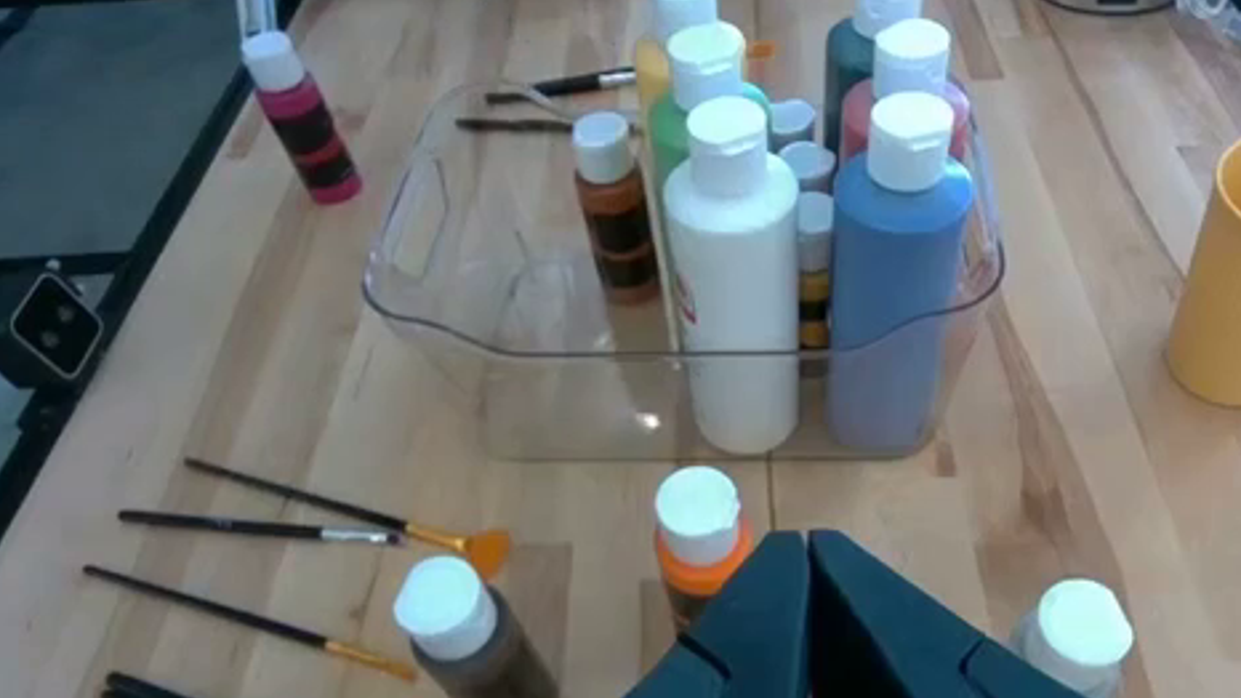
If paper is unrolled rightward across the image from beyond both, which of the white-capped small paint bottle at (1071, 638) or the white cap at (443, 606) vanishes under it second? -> the white-capped small paint bottle
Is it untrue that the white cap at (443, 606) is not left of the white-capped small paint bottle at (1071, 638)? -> yes
